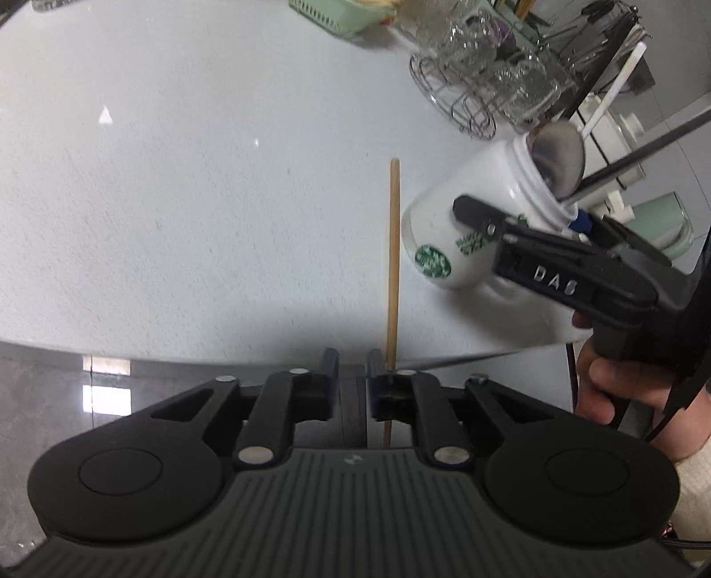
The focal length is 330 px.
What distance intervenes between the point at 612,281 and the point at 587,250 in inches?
1.01

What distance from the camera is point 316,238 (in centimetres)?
23.0

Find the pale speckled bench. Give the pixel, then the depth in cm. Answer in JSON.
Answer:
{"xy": [178, 200], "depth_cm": 18.6}

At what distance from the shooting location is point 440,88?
41.7cm

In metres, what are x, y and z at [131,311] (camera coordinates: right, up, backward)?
(-0.122, -0.017, -0.153)

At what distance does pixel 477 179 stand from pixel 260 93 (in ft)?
0.63

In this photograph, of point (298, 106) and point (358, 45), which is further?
point (358, 45)

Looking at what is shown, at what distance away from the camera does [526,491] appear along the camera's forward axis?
4.6 cm

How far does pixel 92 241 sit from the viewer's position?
149 millimetres

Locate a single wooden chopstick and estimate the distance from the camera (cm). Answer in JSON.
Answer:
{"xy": [393, 267], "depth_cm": 25.9}

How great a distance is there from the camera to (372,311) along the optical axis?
0.23 meters

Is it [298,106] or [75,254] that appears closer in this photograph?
[75,254]

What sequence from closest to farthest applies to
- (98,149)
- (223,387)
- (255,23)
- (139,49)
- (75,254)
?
(223,387), (75,254), (98,149), (139,49), (255,23)

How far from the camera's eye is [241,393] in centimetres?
9.2

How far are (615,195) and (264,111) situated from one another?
52.0 cm

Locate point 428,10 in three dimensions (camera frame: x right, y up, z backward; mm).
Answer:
(116, 424, -389)

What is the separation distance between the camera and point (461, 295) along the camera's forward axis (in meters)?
0.29

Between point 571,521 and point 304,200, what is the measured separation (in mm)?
235

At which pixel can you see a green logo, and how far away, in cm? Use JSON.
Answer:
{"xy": [433, 262], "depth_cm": 25.4}

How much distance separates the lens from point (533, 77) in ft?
1.29
